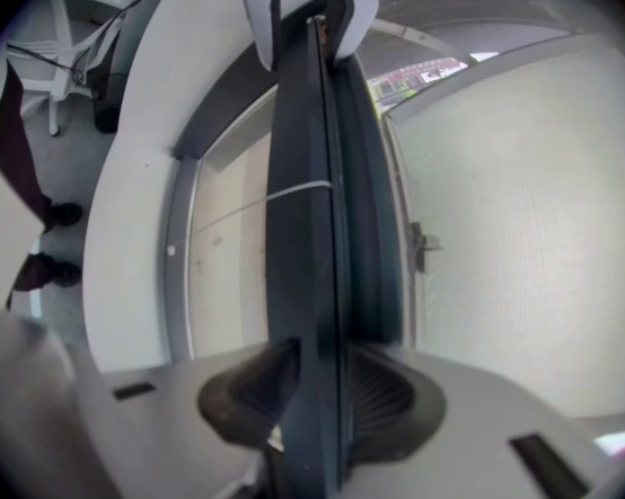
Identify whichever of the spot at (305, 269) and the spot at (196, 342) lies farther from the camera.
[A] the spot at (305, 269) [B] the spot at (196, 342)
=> B
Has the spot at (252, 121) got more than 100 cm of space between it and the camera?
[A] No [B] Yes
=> A
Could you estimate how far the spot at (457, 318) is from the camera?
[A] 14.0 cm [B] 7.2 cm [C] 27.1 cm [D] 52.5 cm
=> C
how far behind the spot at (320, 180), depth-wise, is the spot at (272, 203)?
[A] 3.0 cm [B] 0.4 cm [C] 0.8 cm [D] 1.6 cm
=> A
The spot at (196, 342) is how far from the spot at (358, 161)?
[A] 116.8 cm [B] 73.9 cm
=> B
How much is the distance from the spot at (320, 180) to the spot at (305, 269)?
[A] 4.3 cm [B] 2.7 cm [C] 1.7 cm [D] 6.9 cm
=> D
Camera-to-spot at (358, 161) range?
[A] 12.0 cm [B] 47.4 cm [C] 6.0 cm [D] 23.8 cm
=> A
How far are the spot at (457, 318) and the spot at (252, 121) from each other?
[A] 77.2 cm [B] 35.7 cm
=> A
